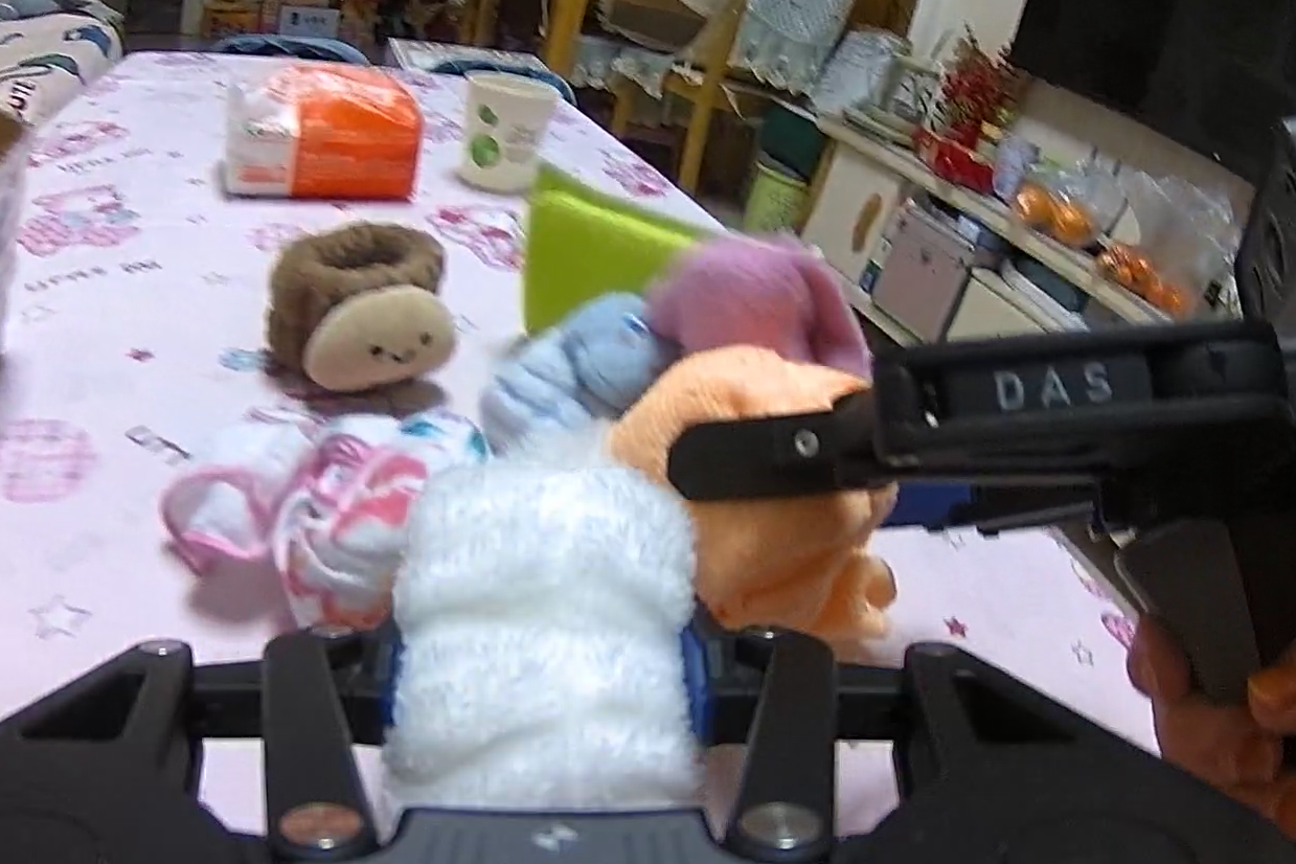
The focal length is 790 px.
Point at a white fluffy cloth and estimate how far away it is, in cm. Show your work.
Position in the image: (543, 588)
Opposite edges: (400, 625), (690, 619)
Size in the image = √((690 − 400)² + (625 − 619)²) = 290 px
Actual size ≈ 4.2 cm
Distance from the camera = focal length × actual size ÷ size in the image = 790 × 4.2 ÷ 290 = 11.4 cm
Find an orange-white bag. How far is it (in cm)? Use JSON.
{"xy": [322, 131], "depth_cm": 41.4}
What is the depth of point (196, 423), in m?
0.25
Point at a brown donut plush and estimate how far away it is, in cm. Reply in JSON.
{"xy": [357, 315], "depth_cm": 25.9}
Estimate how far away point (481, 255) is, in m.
0.41
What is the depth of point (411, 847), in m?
0.06
